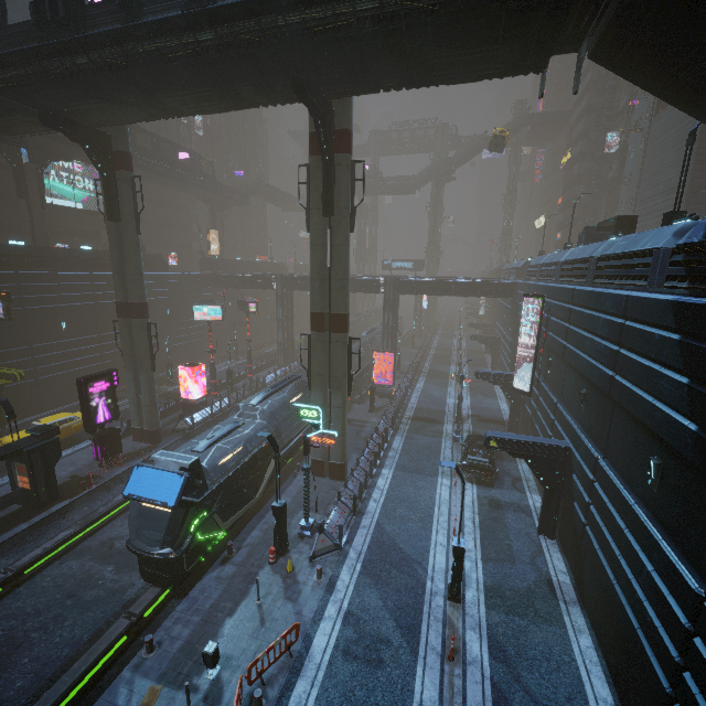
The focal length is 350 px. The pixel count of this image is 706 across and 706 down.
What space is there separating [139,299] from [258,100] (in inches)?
559

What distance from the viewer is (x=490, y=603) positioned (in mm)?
13656

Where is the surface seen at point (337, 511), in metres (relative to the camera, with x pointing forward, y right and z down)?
(17.73, -0.80, 7.95)

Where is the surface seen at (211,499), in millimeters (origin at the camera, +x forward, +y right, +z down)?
(14992, -6020, 6208)

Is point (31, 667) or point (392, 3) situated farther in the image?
point (31, 667)

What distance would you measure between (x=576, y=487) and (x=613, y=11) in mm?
16765

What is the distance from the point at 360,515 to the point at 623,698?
11215 millimetres

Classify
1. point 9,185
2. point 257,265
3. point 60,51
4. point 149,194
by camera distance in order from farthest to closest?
point 257,265
point 149,194
point 9,185
point 60,51

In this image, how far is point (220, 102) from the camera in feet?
55.2

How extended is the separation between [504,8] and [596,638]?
2084cm

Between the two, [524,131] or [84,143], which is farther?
[524,131]

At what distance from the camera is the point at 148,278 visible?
39.9 metres

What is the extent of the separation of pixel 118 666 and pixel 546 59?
2637 centimetres

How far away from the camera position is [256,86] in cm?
1534

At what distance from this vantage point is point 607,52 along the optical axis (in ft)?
41.2

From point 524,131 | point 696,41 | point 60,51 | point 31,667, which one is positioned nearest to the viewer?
point 696,41

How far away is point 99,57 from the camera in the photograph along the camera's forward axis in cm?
1411

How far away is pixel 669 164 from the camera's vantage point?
3059 cm

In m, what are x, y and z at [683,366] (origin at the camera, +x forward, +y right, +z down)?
(8.61, 8.06, 0.34)

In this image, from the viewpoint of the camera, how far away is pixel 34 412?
99.3ft

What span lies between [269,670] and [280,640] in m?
0.95

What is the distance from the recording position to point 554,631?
12648 mm

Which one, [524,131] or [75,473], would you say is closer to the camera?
[75,473]
